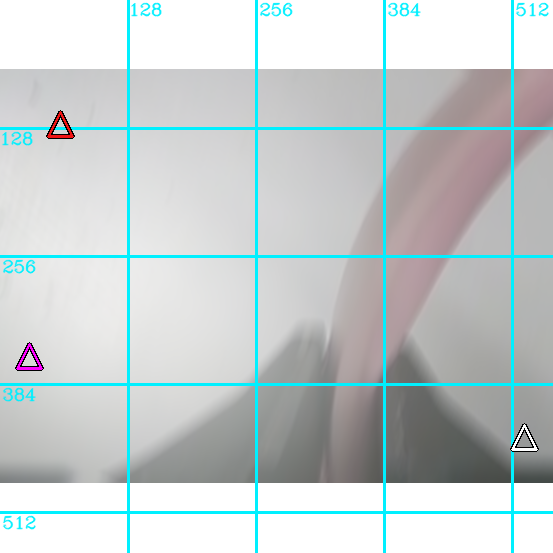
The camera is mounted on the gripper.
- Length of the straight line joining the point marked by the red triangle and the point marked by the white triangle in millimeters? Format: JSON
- {"estimate_mm": 292}
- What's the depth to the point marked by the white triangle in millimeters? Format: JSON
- {"estimate_mm": 413}
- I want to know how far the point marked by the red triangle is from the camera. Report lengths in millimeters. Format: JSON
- {"estimate_mm": 370}
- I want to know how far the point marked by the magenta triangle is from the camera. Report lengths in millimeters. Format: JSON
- {"estimate_mm": 356}
